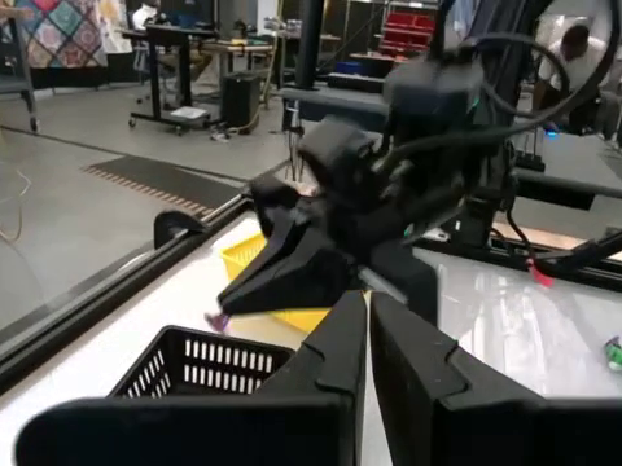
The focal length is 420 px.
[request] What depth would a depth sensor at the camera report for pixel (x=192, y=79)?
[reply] 16.3 feet
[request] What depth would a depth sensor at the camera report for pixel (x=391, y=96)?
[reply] 0.9 feet
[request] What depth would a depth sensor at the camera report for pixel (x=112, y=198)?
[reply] 9.1 feet
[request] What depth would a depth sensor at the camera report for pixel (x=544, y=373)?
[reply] 1.3 feet
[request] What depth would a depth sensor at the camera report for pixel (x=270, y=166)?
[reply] 11.7 feet
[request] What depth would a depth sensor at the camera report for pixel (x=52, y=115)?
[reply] 14.5 feet
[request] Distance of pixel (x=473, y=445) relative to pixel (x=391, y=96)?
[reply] 0.9 feet
